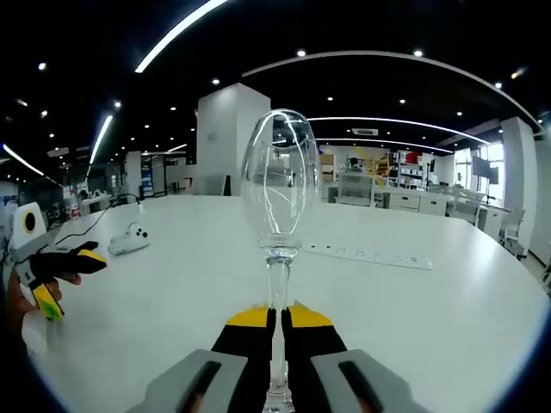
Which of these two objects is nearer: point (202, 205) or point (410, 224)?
point (410, 224)

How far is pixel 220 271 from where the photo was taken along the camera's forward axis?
0.992 feet

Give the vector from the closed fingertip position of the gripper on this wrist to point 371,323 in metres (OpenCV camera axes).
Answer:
(0.102, 0.072, 0.045)

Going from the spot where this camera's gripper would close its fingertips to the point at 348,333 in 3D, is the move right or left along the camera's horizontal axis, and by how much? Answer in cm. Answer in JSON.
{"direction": "right", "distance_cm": 6.8}

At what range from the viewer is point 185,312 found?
192 millimetres

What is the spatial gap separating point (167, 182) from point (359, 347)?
588.6 cm

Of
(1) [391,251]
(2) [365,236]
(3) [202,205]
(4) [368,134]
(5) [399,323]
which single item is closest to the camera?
(5) [399,323]

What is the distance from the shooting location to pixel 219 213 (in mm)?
754

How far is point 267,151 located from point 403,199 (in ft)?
7.474

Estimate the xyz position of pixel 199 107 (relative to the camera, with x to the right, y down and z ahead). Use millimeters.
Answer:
(-1458, -2069, 2692)

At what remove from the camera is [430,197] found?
1.653m

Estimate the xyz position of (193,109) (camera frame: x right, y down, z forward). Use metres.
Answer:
(-2.038, -2.644, 3.464)

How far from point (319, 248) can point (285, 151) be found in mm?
320

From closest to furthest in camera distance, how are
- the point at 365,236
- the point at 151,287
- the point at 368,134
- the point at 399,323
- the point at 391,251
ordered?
1. the point at 399,323
2. the point at 151,287
3. the point at 391,251
4. the point at 365,236
5. the point at 368,134

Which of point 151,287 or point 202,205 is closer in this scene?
point 151,287

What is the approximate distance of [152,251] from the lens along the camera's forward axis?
0.358m

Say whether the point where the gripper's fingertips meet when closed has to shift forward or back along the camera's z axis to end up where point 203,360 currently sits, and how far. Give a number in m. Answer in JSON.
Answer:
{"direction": "back", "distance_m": 0.080}

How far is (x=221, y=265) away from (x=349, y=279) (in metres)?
0.232

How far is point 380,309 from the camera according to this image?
19.4 cm

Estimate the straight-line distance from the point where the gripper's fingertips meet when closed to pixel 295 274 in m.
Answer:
0.176

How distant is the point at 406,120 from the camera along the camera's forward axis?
3.547 metres

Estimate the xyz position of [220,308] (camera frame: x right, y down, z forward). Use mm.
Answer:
(-74, 117, 210)

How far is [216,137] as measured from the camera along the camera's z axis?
8.512 feet

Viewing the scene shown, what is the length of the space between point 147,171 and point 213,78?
154.82 inches

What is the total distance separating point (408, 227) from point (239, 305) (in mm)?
616

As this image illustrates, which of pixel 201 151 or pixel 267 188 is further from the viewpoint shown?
pixel 201 151

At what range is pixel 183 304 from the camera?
0.207 m
